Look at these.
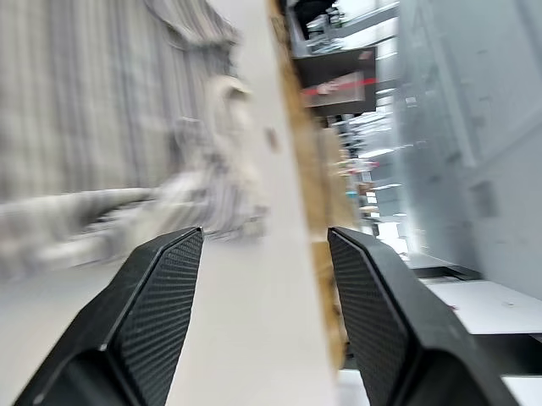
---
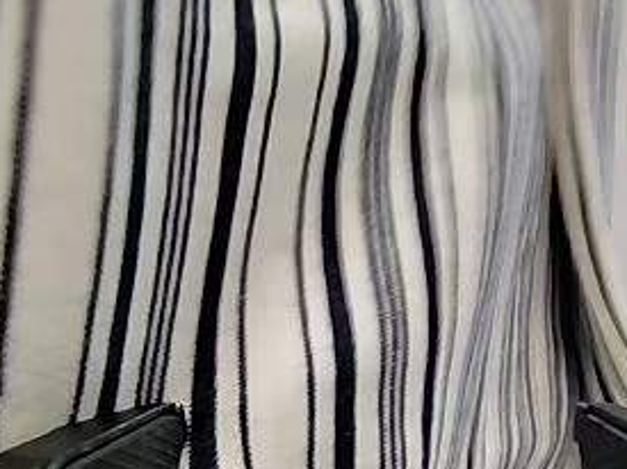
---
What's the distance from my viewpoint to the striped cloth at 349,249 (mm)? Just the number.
139
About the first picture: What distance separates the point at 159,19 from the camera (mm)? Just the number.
242
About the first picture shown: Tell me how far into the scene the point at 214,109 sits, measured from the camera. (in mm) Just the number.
271
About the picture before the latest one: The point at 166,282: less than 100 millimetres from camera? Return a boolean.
True
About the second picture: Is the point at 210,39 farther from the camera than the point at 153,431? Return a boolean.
True
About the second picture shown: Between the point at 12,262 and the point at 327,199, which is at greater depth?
point at 327,199
